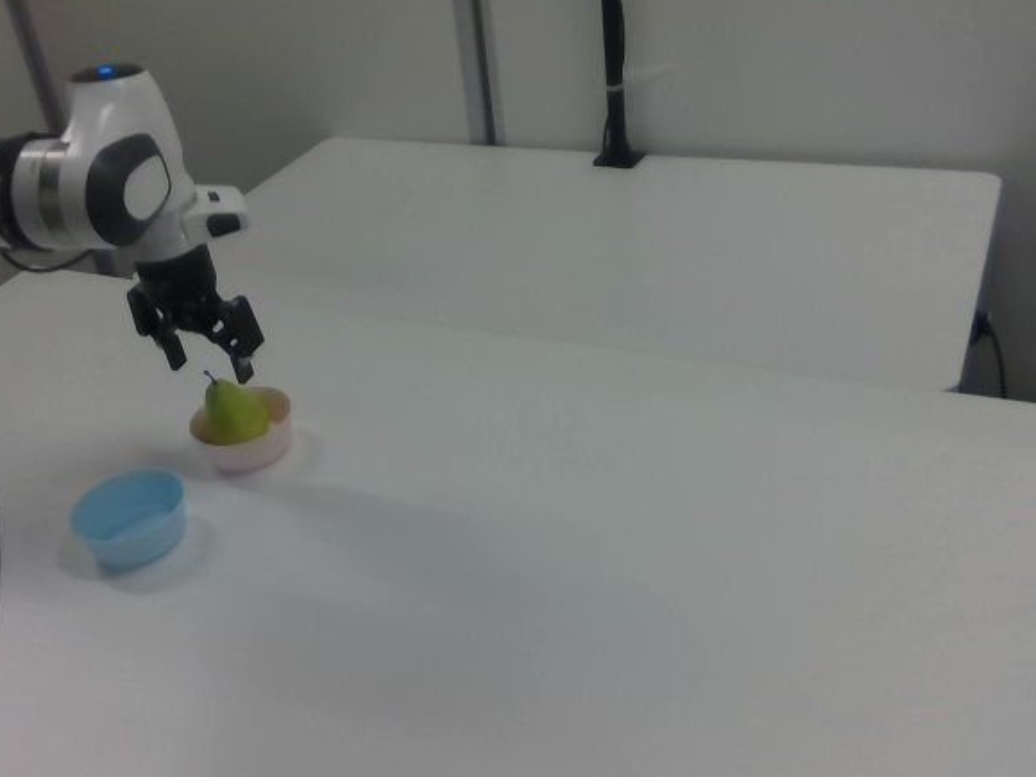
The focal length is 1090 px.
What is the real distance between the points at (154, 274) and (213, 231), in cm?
7.4
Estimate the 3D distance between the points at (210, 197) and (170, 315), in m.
0.140
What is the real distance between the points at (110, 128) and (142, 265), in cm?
17.1
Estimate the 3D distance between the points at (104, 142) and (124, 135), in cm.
2.5
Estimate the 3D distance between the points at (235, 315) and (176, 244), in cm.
9.7
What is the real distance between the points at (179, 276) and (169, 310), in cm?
6.5
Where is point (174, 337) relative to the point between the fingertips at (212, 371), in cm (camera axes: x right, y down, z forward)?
-4.2, -3.8, 0.0
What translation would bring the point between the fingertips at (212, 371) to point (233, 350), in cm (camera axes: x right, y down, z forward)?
3.7, -2.2, -6.0
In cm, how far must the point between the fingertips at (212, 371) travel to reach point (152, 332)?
7.7
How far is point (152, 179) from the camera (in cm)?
97.8
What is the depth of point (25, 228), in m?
0.956
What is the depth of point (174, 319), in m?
1.161
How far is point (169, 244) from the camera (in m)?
1.063
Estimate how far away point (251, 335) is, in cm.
115.2
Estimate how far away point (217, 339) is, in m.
1.141
